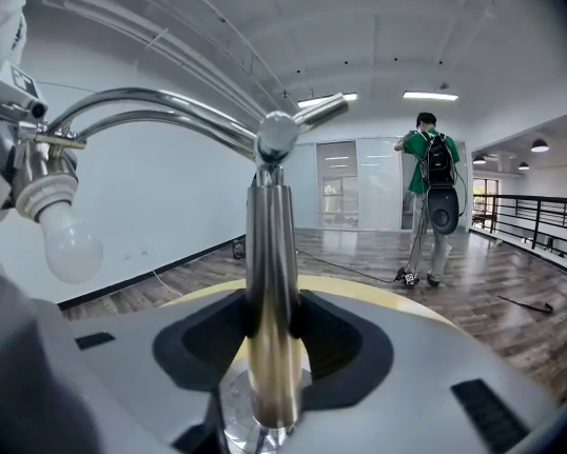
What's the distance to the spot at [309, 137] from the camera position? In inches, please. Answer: Estimated at 157.2 in.
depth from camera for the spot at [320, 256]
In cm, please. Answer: It's about 242.9 cm away.
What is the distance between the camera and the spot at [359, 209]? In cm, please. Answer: I'd estimate 392.8 cm.
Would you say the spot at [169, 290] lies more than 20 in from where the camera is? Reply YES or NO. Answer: YES
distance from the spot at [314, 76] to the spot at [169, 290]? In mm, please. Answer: Just about 4634 mm.
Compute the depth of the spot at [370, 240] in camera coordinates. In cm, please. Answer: Somewhere near 308.5 cm.
